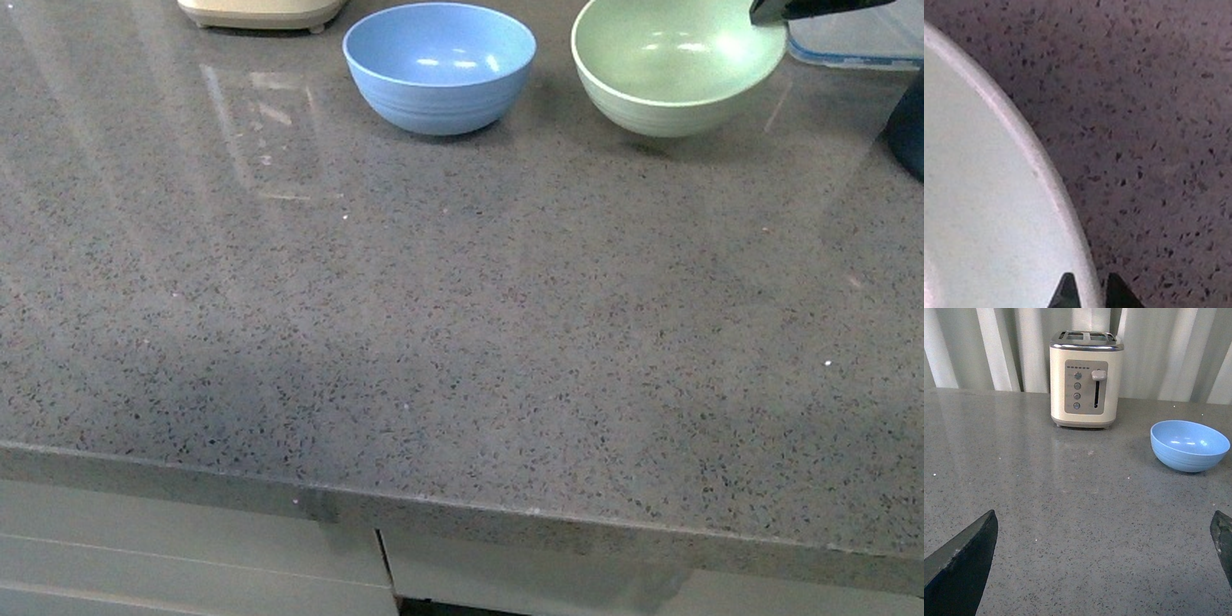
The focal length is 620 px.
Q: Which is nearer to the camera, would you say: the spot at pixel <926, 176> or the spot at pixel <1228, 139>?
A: the spot at pixel <926, 176>
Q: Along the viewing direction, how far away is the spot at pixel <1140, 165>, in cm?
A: 19.6 cm
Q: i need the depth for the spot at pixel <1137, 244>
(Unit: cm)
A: 19.0 cm
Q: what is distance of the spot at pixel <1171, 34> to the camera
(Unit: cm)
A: 21.0 cm
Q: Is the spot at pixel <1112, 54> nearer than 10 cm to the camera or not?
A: no
